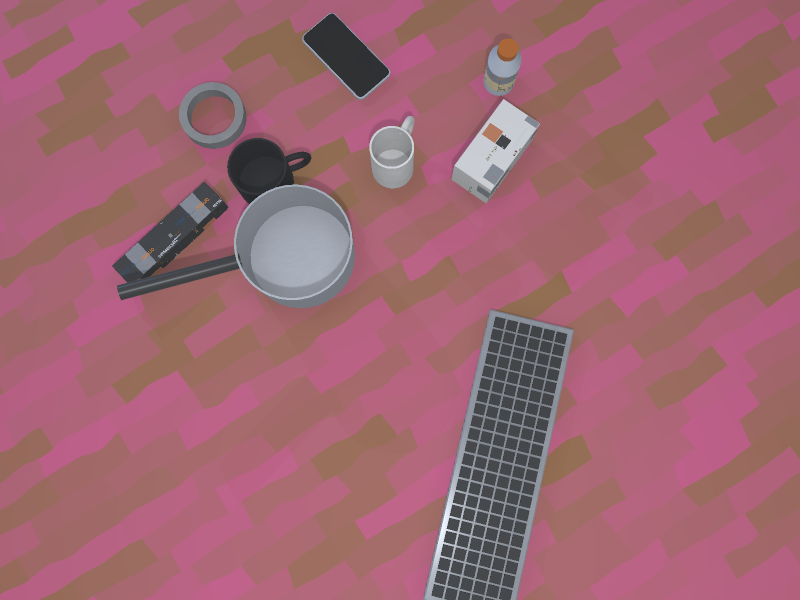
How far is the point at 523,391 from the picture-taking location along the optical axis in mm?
1117

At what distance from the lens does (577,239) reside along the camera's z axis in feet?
3.839

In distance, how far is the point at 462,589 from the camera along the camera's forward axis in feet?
3.519

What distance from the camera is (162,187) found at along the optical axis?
3.893ft

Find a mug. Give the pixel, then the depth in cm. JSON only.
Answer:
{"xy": [262, 167], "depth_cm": 118.7}

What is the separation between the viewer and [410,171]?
3.778 feet

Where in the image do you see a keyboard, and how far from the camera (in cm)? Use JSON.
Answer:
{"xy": [500, 461], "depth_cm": 110.4}

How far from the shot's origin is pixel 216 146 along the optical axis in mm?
1187

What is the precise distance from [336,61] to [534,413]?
25.11 inches

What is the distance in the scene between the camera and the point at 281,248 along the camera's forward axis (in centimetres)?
116.6

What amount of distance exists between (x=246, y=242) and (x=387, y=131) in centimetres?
26.9

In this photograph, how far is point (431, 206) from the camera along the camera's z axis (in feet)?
3.870

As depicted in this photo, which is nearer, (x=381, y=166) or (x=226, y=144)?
(x=381, y=166)

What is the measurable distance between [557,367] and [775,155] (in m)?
0.494

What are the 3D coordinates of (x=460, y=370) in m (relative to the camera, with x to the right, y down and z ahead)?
(0.092, 0.107, 1.139)

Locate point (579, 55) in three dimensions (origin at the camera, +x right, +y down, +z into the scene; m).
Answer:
(0.292, -0.397, 1.218)

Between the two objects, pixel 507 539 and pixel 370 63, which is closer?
pixel 507 539

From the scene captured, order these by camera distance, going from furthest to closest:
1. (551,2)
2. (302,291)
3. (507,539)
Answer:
(551,2), (302,291), (507,539)

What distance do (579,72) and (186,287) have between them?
714 millimetres
